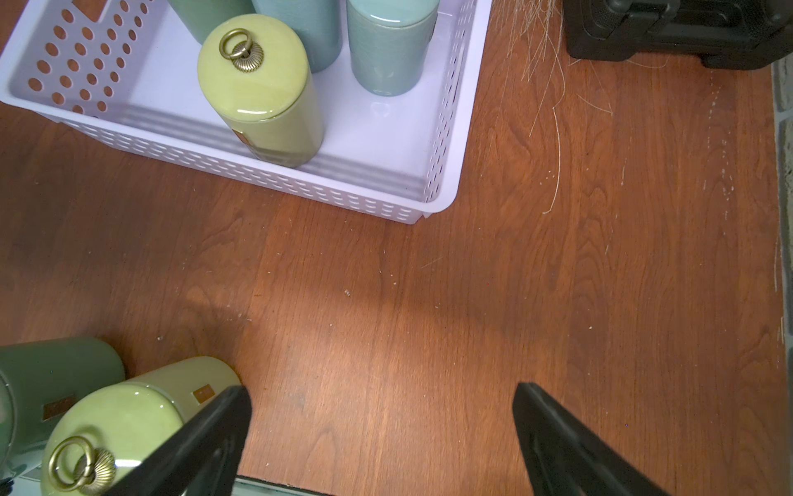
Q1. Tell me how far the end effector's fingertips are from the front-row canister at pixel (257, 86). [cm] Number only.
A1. 20.0

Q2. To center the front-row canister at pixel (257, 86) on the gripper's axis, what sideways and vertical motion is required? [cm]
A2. left 8.9 / up 9.3

